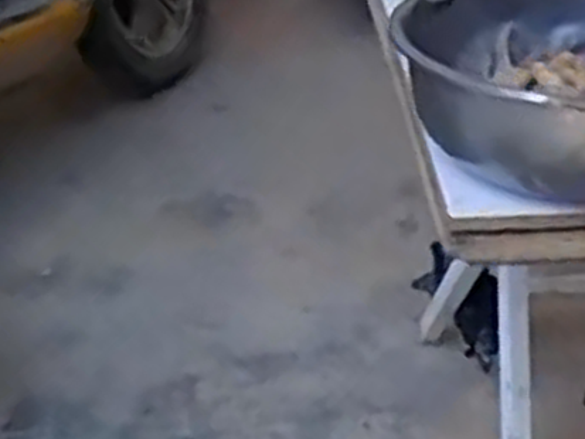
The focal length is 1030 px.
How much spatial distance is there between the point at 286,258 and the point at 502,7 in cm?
74.2

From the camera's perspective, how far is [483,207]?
2.285 ft

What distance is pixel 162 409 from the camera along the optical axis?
126.1cm

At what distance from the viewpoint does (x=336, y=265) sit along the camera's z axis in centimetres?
149.5

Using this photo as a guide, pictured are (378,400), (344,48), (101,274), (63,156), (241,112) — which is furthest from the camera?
(344,48)

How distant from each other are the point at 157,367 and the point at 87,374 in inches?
3.64

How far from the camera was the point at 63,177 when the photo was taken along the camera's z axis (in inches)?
63.57

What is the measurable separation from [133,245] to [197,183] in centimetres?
18.7

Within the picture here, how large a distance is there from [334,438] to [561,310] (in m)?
0.352

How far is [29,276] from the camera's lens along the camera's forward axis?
1.514 meters

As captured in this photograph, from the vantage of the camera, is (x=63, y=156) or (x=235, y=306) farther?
(x=63, y=156)

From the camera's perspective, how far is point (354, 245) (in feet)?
5.042

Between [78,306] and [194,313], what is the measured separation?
16.1 cm

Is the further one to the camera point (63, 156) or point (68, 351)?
point (63, 156)

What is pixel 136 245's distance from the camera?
1532 mm

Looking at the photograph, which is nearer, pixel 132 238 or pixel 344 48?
pixel 132 238

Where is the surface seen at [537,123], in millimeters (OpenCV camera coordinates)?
(146, -57, 668)

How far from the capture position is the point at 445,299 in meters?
1.235

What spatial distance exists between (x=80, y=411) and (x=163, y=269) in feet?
1.017

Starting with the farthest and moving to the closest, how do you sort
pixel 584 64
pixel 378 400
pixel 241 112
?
pixel 241 112, pixel 378 400, pixel 584 64

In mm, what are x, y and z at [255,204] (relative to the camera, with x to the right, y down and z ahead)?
(-59, -23, 1644)

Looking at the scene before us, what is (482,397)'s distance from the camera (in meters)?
1.284

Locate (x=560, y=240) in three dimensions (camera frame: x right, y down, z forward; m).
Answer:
(0.168, 0.014, 0.697)
